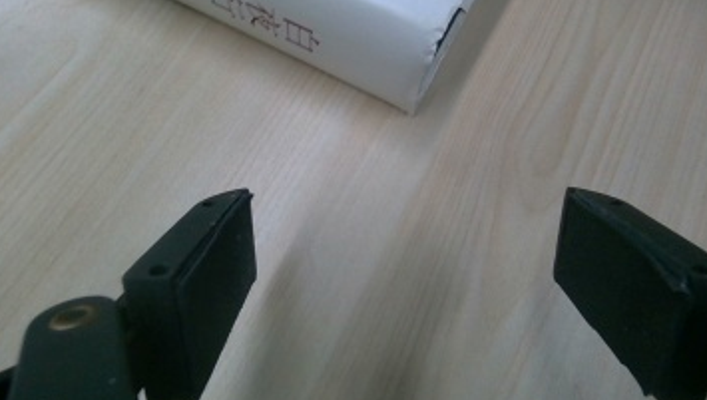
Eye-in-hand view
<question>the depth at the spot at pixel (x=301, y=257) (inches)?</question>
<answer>5.1 in.</answer>
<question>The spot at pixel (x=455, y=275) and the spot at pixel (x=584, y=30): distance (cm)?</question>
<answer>11.0 cm.</answer>
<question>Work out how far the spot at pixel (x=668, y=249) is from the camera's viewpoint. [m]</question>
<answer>0.068 m.</answer>
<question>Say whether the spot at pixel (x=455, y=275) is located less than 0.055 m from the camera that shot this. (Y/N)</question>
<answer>N.</answer>
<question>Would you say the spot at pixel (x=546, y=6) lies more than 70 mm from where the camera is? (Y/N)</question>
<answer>Y.</answer>
